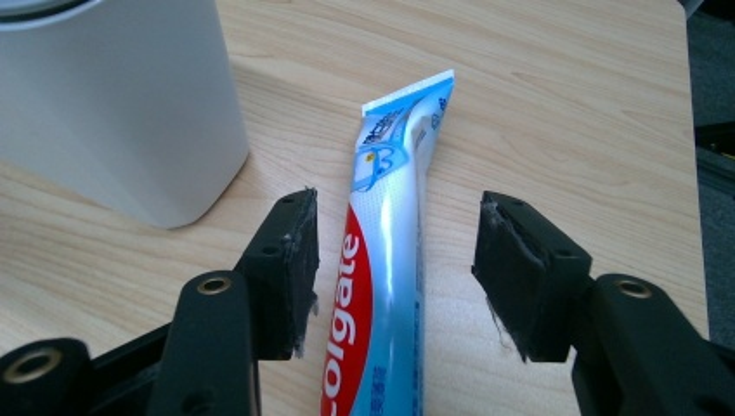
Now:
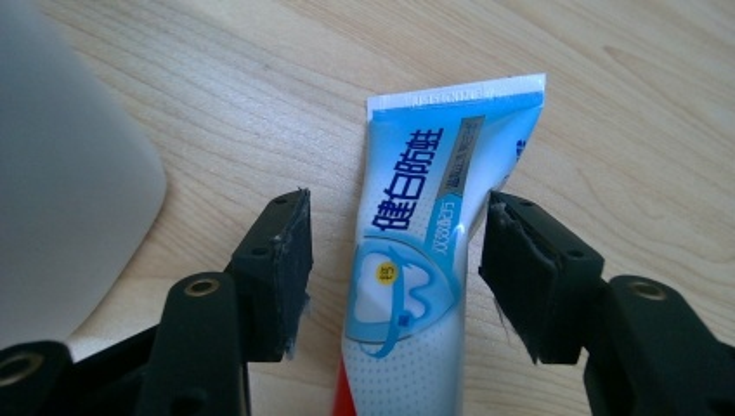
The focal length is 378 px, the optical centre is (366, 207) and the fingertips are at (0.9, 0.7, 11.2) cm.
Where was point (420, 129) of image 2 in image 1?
[390, 112]
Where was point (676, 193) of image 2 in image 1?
[576, 147]
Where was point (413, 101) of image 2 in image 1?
[386, 100]
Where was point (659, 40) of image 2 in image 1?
[550, 67]
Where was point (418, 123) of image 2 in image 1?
[389, 110]
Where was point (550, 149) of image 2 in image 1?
[481, 127]
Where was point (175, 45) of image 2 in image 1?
[251, 88]
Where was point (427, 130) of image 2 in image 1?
[394, 111]
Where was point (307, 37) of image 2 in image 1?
[324, 80]
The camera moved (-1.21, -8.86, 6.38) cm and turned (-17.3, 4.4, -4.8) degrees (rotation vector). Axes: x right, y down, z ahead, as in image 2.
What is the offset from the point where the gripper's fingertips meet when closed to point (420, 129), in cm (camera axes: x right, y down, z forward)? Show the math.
Same point in image 1: (390, 112)
Lens distortion: small
Corrected for the turn = (390, 112) rotated by (17.3, -4.4, 4.8) degrees = (376, -22)
Shift in y = -22 - 129 = -151 px
Pixels from centre = -22 - 207 = -229 px
Depth = (focal length * move down - pixels from centre * move ahead) / shift = (378 * (-8.86) - (-229) * 6.38) / (-151) = (-3349.08 - (-1461.02)) / (-151) = -1888.06 / (-151) = 12.5 cm
Right of the camera = (x - centre x) * depth / focal length = (420 - 366) * 12.5 / 378 = 1.8 cm
Down from the camera = (y - centre y) * depth / focal length = (129 - 207) * 12.5 / 378 = -2.6 cm
Offset = (right, down, depth) - fingertips = (1.8, -2.6, 12.5) - (0.9, 0.7, 11.2) = (0.9, -3.3, 1.3) cm
Is that point where the fingertips would close? no
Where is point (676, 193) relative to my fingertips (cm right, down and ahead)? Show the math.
Same point in image 1: (576, 147)
Lens distortion: small
Corrected for the turn = (576, 147) rotated by (17.3, -4.4, 4.8) degrees = (566, 44)
Shift in y = 44 - 193 = -149 px
Pixels from centre = 44 - 207 = -163 px
Depth = (focal length * move down - pixels from centre * move ahead) / shift = (378 * (-8.86) - (-163) * 6.38) / (-149) = (-3349.08 - (-1039.94)) / (-149) = -2309.14 / (-149) = 15.5 cm
Right of the camera: about 12.9 cm
Down from the camera: about -0.6 cm
Offset = (right, down, depth) - fingertips = (12.9, -0.6, 15.5) - (0.9, 0.7, 11.2) = (12.0, -1.3, 4.3) cm
Is that point where the fingertips would close? no
